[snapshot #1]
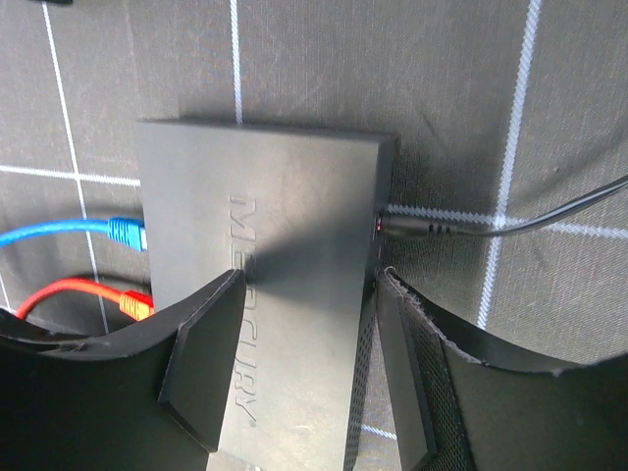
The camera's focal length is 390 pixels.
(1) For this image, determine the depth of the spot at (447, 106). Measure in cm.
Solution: 13 cm
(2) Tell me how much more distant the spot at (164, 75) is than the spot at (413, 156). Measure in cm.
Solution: 3 cm
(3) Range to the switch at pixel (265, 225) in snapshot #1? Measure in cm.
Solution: 14 cm
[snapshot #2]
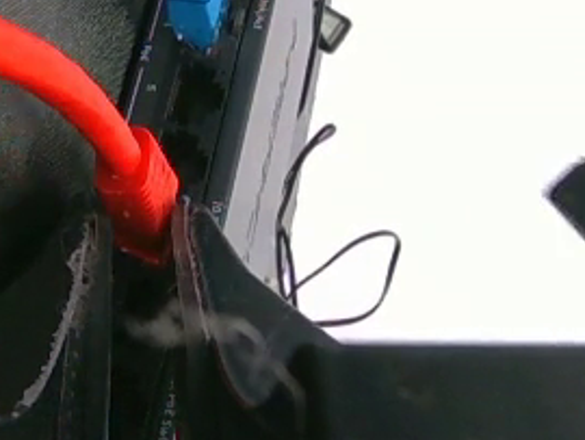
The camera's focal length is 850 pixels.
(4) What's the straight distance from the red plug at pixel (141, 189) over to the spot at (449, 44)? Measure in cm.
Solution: 63 cm
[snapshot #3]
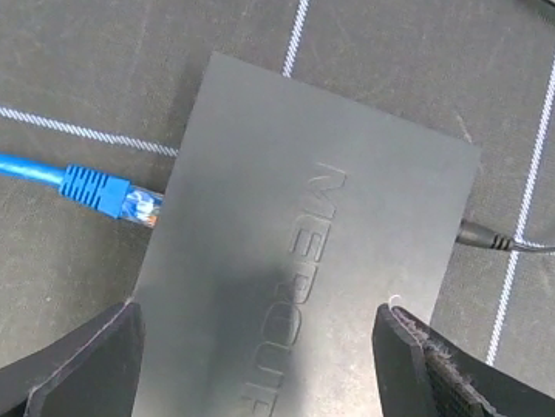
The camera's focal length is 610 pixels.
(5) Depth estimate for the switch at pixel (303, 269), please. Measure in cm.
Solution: 20 cm
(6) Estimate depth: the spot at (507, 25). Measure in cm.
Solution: 24 cm
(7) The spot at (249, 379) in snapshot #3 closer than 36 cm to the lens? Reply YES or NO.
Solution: YES
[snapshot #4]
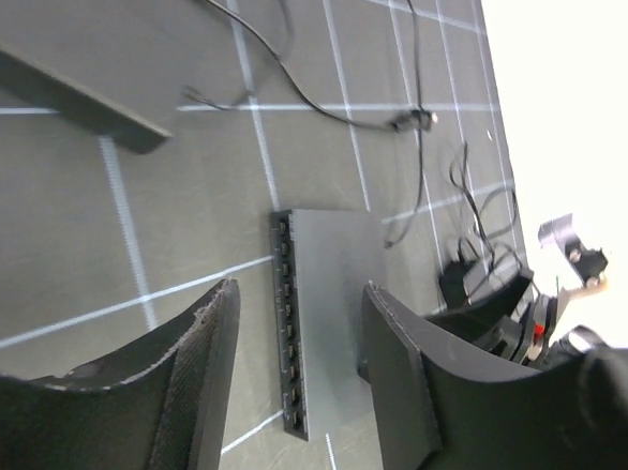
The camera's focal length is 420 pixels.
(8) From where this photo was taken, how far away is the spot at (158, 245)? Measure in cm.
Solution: 25 cm
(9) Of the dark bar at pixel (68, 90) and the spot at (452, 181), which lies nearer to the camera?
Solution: the dark bar at pixel (68, 90)
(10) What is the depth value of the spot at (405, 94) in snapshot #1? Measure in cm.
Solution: 13 cm
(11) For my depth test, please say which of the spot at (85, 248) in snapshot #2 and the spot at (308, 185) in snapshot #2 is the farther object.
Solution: the spot at (308, 185) in snapshot #2
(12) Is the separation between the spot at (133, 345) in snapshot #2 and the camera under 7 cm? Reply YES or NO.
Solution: NO
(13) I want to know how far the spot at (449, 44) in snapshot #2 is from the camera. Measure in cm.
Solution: 73 cm
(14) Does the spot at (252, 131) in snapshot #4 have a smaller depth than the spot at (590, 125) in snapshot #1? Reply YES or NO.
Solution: NO
